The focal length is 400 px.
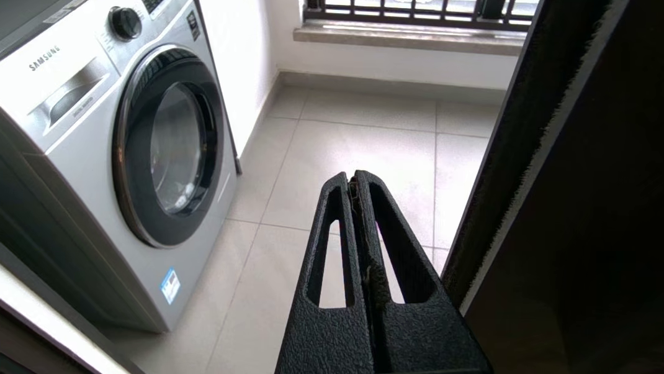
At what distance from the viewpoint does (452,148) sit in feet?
5.340

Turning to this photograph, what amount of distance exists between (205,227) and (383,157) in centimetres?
75.5

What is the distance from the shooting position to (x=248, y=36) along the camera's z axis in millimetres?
1483

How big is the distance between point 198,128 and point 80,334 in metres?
0.574

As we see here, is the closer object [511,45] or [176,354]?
[176,354]

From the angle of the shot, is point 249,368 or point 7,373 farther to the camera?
point 249,368

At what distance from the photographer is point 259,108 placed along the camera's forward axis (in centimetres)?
166.5

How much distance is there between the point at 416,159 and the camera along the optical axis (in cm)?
159.0

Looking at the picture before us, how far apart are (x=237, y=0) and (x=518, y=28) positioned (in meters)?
1.131

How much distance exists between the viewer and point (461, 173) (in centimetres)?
153.8

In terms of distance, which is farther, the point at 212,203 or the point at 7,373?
the point at 212,203

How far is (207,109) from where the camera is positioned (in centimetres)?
108.4

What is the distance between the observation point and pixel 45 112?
59.1 cm

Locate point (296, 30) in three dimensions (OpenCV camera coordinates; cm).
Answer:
(-15.8, -67.5, 172.9)

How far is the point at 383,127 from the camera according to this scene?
1711 millimetres

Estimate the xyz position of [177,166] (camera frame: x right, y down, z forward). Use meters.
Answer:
(-0.394, -0.051, 0.993)

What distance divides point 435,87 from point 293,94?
0.650 m
